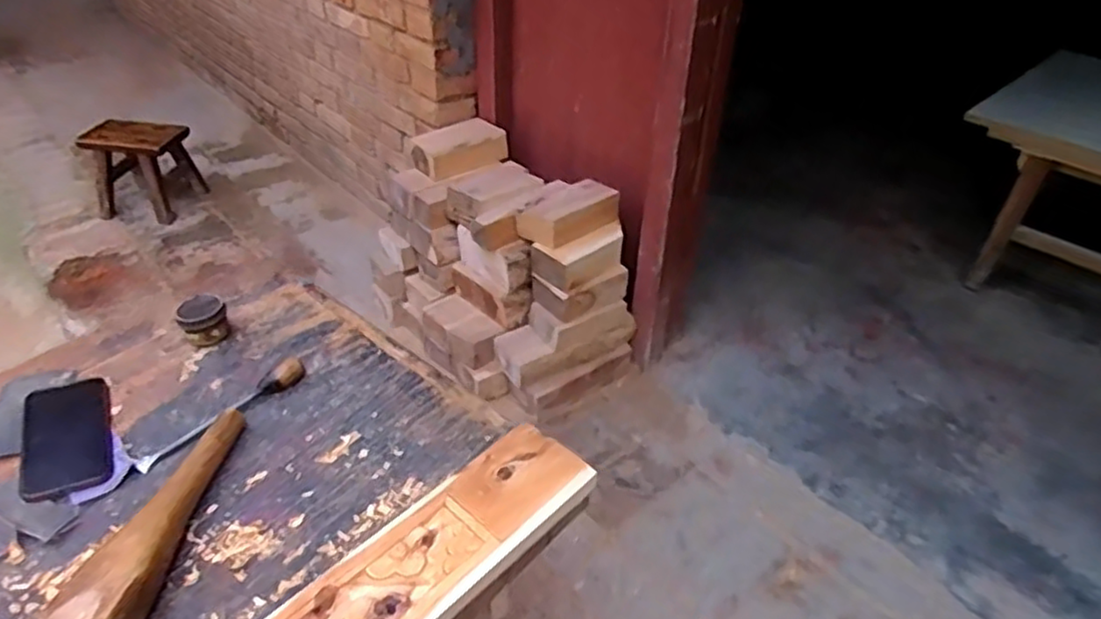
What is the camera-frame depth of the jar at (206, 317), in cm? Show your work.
Opposite edges: (174, 320), (228, 320)
Actual span across the line of sight ≈ 6.6 cm
Apparent span = 228 − 174 = 54 px
Focal length ≈ 700 px
Depth = focal length × actual span / apparent span = 700 × 6.6 / 54 = 85.6 cm
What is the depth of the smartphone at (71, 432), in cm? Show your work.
Opposite edges: (66, 384), (66, 495)
Actual span across the line of sight ≈ 11.9 cm
Apparent span = 495 − 384 = 111 px
Depth = focal length × actual span / apparent span = 700 × 11.9 / 111 = 75.0 cm
